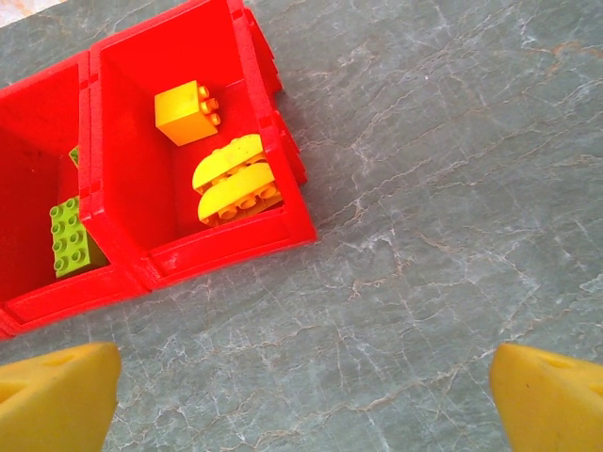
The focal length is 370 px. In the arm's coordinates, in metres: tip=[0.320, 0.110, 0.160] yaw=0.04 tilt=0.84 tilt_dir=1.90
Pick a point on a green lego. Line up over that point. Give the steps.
Green lego: at (78, 254)
Where the gripper would land: (379, 355)
Offset right in the image ≈ -0.219 m
Offset up in the image ≈ 0.073 m
Image right, in the arm's axes = (cos(yaw), sin(yaw)) = (cos(0.04), sin(0.04)) = (0.999, 0.040)
Image up, in the arm's axes = (-sin(yaw), cos(yaw)) = (-0.040, 0.999)
Move = offset right * image right + offset up * image up = -0.219 * (0.999, 0.040) + 0.073 * (-0.040, 0.999) = (-0.222, 0.064) m
New position = tip + move = (0.320, 0.110) + (-0.222, 0.064) = (0.098, 0.174) m
Length of the move = sqrt((-0.222)^2 + 0.064^2) = 0.231 m
Lined up to begin with (within 0.02 m)? 0.231 >= 0.02, so no
